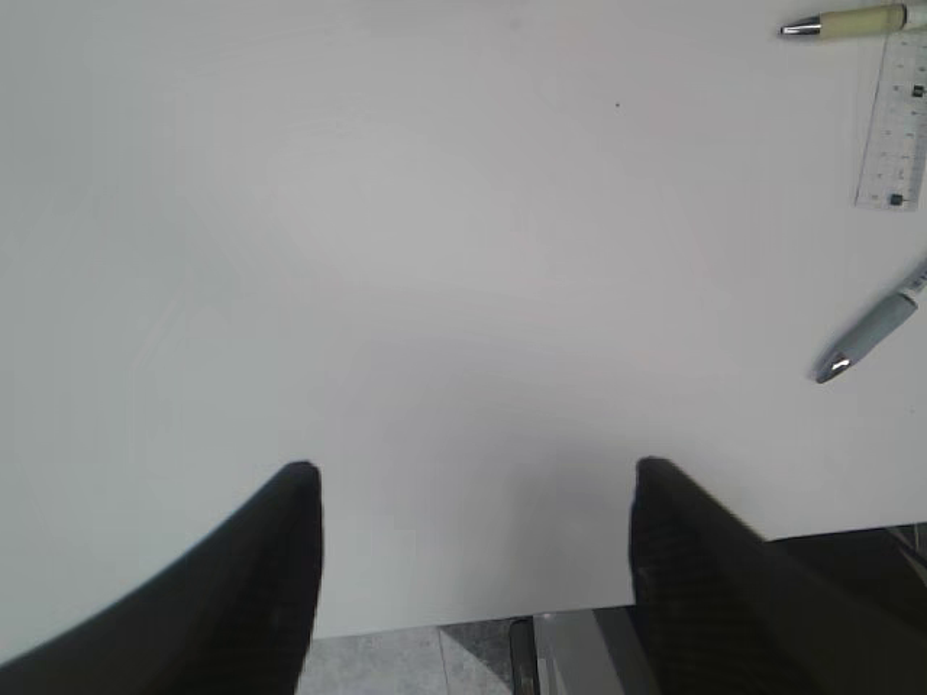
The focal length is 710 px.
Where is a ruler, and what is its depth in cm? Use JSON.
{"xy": [895, 145], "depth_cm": 34.1}
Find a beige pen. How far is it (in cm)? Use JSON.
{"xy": [832, 29], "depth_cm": 33.4}
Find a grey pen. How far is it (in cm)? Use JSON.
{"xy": [900, 304], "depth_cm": 33.7}
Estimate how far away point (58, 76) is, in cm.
34.9
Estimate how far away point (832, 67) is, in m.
0.341
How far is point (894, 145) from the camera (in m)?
0.341
